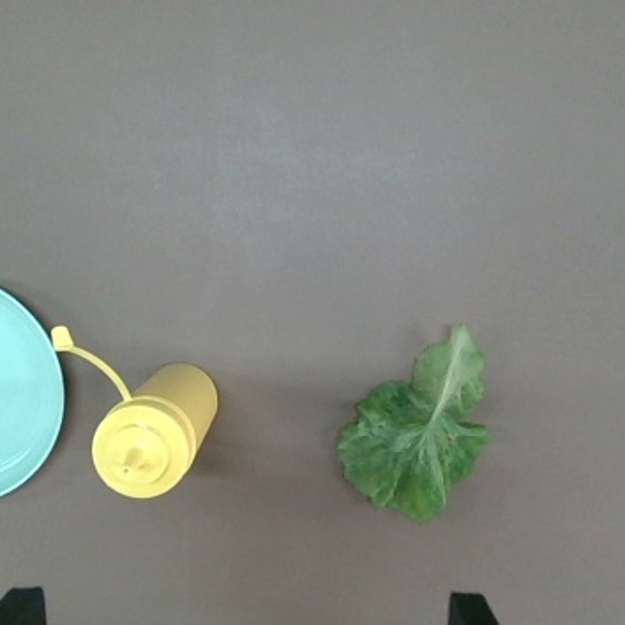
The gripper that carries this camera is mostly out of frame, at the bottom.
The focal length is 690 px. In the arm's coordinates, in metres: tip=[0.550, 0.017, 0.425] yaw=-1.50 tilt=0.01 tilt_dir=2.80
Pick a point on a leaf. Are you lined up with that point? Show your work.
Leaf: pixel (410, 445)
Going straight down, the gripper lands at: (283, 369)
Offset right in the image ~ 0.107 m
Offset up in the image ~ -0.065 m
Image right, in the arm's axes = (cos(yaw), sin(yaw)) = (cos(-1.50), sin(-1.50)) = (0.071, -0.997)
Image up, in the arm's axes = (-sin(yaw), cos(yaw)) = (0.997, 0.071)
Move = offset right * image right + offset up * image up = 0.107 * (0.071, -0.997) + (-0.065) * (0.997, 0.071) = (-0.057, -0.111) m
Goal = tip + move = (0.550, 0.017) + (-0.057, -0.111) = (0.493, -0.094) m
Length of the move = sqrt((-0.057)**2 + (-0.111)**2) = 0.125 m
Lined up (within 0.02 m)? 0.125 >= 0.02, so no
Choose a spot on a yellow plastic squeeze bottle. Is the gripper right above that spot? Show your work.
Yellow plastic squeeze bottle: pixel (147, 438)
Going straight down, the gripper lands at: (283, 369)
Offset right in the image ~ -0.081 m
Offset up in the image ~ -0.018 m
Image right, in the arm's axes = (cos(yaw), sin(yaw)) = (cos(-1.50), sin(-1.50)) = (0.071, -0.997)
Image up, in the arm's axes = (-sin(yaw), cos(yaw)) = (0.997, 0.071)
Move = offset right * image right + offset up * image up = -0.081 * (0.071, -0.997) + (-0.018) * (0.997, 0.071) = (-0.024, 0.079) m
Goal = tip + move = (0.550, 0.017) + (-0.024, 0.079) = (0.526, 0.096) m
Length of the move = sqrt((-0.024)**2 + 0.079**2) = 0.083 m
Lined up (within 0.02 m)? 0.083 >= 0.02, so no
